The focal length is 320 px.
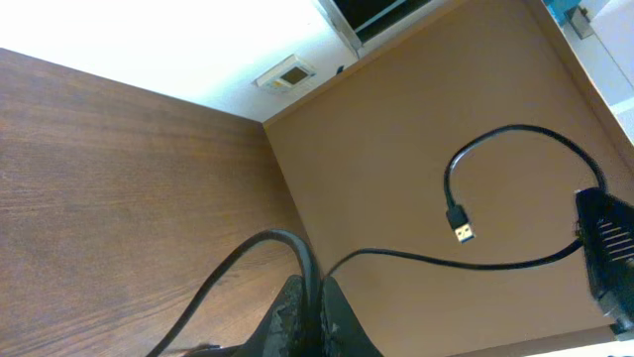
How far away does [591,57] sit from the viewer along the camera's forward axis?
4.949 ft

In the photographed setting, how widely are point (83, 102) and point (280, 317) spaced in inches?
23.96

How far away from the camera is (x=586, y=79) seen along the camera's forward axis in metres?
0.681

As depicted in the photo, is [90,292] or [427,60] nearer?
[90,292]

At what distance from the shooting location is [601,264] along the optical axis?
0.221 m

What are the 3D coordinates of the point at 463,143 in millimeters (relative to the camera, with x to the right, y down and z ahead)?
(374, -92, 825)

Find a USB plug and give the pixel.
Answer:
[458, 230]

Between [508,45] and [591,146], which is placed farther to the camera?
[508,45]

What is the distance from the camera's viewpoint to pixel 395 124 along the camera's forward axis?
2.960 feet

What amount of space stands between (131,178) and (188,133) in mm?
209

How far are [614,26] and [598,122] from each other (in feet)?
3.992

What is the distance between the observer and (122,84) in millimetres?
609

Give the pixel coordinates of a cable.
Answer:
(287, 238)

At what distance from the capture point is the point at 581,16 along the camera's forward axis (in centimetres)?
151.2

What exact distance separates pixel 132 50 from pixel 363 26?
59.8 centimetres

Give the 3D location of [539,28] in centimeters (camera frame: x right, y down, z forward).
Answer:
(53.1, -36.1, 76.1)

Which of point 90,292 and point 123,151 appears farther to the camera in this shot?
point 123,151

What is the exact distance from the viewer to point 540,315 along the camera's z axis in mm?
746

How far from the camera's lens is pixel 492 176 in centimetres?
79.4
